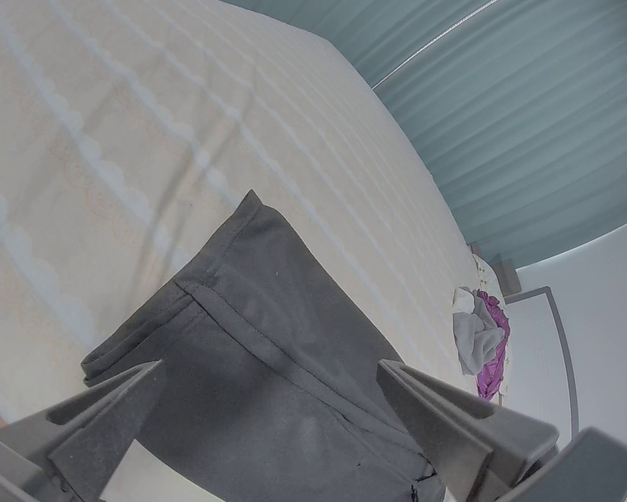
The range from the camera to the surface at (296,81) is 39.1 centimeters.
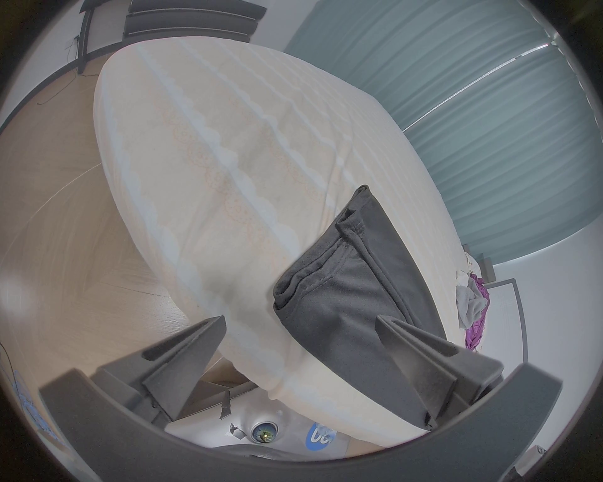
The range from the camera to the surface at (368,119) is 43.3 centimeters.
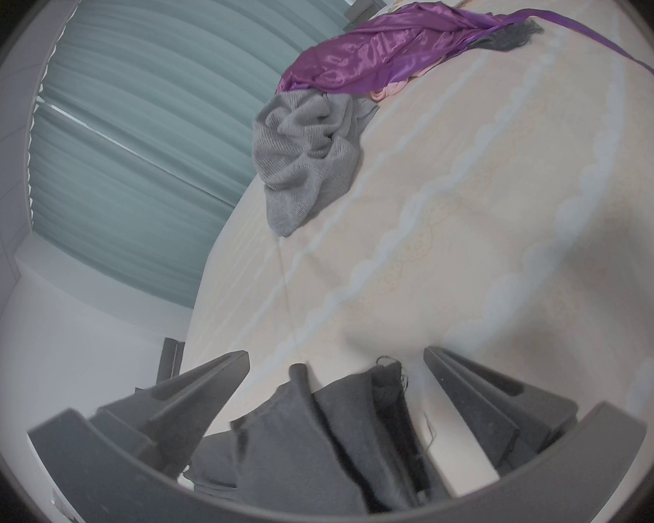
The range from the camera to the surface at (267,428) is 12.9 centimeters.
